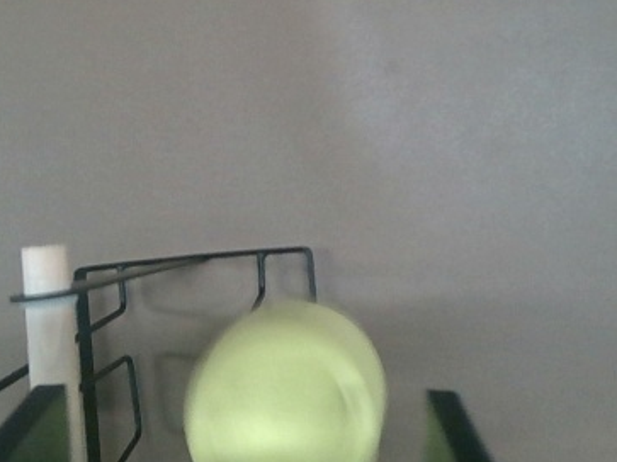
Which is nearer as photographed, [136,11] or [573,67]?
[573,67]

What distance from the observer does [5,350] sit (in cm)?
38.0

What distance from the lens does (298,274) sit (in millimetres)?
362

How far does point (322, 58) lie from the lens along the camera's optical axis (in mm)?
358

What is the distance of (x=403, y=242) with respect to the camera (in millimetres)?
356

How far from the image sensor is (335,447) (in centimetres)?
20.7

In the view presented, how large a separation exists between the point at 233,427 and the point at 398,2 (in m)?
0.25

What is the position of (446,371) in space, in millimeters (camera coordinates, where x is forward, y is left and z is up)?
(355, -72, -73)

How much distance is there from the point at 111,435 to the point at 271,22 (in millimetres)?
247

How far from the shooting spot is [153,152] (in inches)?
14.54

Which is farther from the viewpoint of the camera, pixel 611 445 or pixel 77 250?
pixel 77 250

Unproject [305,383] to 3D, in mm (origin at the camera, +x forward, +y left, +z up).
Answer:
(211, 1, -47)

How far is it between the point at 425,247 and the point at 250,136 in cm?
11.3

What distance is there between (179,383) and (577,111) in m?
0.26

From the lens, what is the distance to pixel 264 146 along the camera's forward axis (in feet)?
1.19

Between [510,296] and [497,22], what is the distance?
0.480 ft

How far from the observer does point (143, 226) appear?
0.37 meters

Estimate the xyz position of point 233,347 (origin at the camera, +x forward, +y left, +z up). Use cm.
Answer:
(22.1, 2.5, -3.8)

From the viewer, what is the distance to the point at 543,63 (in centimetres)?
34.6

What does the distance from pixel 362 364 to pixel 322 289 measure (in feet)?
0.46

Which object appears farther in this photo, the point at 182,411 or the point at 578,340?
the point at 182,411
